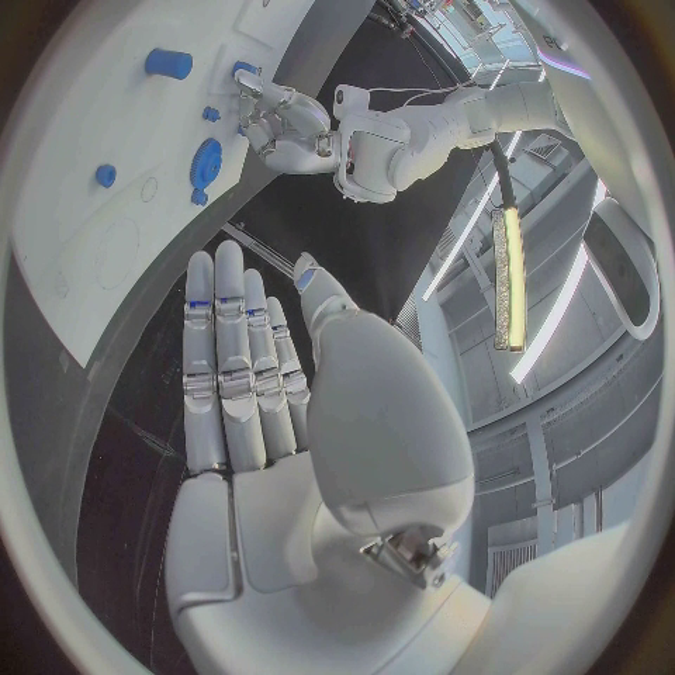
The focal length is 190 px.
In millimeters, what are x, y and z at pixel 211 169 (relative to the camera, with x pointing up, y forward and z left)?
(188, 196, 168)

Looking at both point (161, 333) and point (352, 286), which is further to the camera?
point (352, 286)

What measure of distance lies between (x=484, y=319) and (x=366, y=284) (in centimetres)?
229.0

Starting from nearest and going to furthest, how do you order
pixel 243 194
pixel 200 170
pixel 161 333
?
pixel 200 170
pixel 243 194
pixel 161 333

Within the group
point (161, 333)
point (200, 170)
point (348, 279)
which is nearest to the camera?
point (200, 170)

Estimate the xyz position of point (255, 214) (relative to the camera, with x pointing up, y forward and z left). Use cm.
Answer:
(56.2, 95.9, 43.9)

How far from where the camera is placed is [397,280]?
136.7 cm

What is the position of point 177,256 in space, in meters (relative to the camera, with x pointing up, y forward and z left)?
(0.111, 0.256, 0.267)

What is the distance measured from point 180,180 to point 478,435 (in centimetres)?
249.3

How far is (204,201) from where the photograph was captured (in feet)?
0.720

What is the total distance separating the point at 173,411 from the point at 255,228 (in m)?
0.865

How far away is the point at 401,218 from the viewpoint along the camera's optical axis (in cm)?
112.3

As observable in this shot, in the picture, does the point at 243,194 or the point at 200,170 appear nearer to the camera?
the point at 200,170

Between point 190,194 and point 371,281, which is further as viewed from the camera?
point 371,281

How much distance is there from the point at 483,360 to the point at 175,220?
3224 millimetres

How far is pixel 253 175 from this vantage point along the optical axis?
1.335 ft

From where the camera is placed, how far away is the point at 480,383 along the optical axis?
2.222 metres

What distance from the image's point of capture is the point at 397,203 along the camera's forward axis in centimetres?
106.7

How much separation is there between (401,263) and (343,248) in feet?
1.458

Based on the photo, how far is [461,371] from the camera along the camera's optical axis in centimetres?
250.4

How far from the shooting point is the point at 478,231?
245.5cm

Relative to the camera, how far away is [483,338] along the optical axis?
7.598 ft

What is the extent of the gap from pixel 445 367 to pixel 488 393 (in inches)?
30.15
